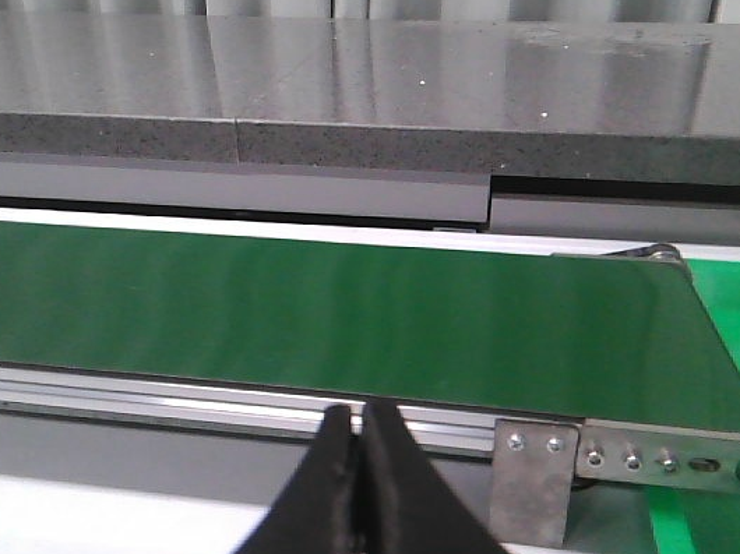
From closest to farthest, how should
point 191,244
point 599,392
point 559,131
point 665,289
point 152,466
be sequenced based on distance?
point 599,392
point 152,466
point 665,289
point 191,244
point 559,131

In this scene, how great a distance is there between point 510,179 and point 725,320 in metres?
0.203

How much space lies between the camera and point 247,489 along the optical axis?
1.141ft

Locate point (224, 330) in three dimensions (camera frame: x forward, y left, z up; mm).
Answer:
(348, 74, -27)

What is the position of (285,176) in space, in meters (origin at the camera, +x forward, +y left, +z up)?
(0.618, 0.076, 0.091)

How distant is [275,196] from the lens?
24.78 inches

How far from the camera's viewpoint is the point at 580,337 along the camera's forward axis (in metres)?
0.344

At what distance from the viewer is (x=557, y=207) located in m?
0.602

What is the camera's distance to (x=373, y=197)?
61.9 centimetres

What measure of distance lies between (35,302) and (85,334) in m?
0.050

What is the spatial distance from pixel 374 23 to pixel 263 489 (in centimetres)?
84.0

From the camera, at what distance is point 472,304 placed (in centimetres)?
37.0

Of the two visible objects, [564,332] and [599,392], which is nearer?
[599,392]

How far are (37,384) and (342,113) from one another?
1.213 feet

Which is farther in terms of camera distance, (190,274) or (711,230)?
(711,230)

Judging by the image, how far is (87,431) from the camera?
385mm

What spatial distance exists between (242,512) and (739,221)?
0.475m

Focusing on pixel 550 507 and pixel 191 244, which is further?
pixel 191 244

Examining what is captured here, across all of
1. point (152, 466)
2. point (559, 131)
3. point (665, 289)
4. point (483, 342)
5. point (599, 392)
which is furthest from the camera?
point (559, 131)

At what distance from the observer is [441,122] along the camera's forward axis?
0.582 metres

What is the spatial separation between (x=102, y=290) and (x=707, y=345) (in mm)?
316

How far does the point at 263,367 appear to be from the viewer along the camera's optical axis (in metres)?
0.320

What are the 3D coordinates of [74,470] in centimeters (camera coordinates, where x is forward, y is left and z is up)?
(35.9, 15.4, -10.1)
